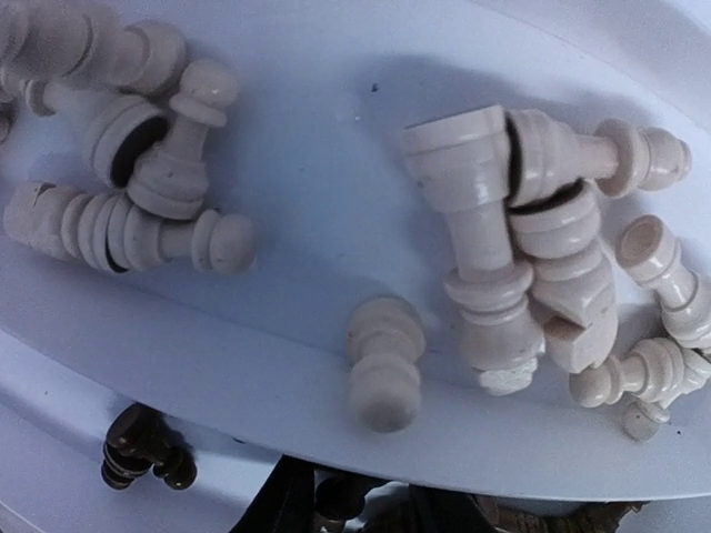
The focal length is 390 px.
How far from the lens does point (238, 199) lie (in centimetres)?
7.5

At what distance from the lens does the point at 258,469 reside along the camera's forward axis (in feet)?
0.322

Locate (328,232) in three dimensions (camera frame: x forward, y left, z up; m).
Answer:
(0.076, 0.006, 0.007)

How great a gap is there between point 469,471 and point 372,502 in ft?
0.174

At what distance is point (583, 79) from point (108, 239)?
9.6cm

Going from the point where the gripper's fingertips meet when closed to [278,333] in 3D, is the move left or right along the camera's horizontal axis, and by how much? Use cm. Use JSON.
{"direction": "left", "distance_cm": 1.8}

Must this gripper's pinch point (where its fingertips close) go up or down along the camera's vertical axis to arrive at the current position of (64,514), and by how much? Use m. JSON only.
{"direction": "down", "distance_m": 0.029}

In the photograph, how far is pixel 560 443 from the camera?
74 mm

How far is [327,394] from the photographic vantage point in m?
0.072

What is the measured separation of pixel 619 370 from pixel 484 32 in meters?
0.075

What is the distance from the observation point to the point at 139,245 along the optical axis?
2.54 inches

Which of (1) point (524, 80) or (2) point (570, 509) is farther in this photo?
(2) point (570, 509)

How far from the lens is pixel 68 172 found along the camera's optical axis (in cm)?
7.4

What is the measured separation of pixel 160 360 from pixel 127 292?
0.024 m

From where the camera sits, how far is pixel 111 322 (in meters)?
0.069

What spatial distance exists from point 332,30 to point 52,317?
79 mm

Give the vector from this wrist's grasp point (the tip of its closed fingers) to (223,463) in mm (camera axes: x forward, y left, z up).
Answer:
(4, 39, -5)

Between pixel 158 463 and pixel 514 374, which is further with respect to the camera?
pixel 158 463

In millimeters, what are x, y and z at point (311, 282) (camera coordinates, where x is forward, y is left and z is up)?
(79, 9, -3)

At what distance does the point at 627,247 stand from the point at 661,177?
0.017 meters

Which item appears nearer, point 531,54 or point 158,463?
point 531,54

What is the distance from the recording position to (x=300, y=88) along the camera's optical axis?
0.067 metres

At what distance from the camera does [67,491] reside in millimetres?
91

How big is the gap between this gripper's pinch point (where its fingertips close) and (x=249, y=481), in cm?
3.5

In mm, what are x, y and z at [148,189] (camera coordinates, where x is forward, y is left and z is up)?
(60, 36, 13)
